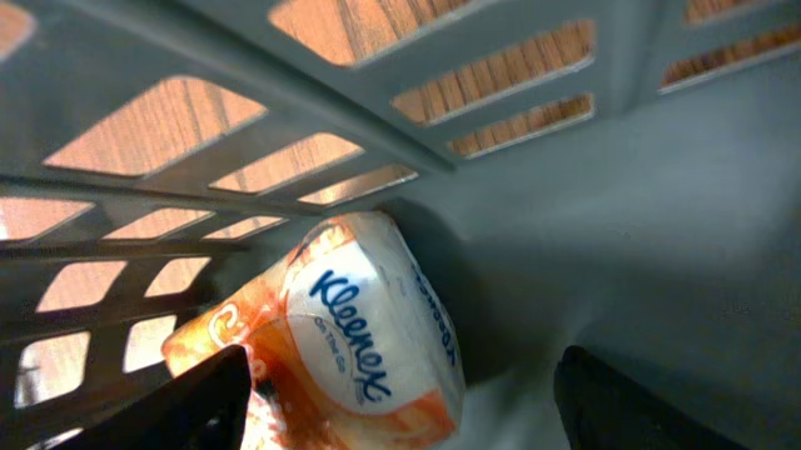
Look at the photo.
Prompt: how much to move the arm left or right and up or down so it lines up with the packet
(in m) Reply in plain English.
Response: Just 0.013m left and 0.015m up.

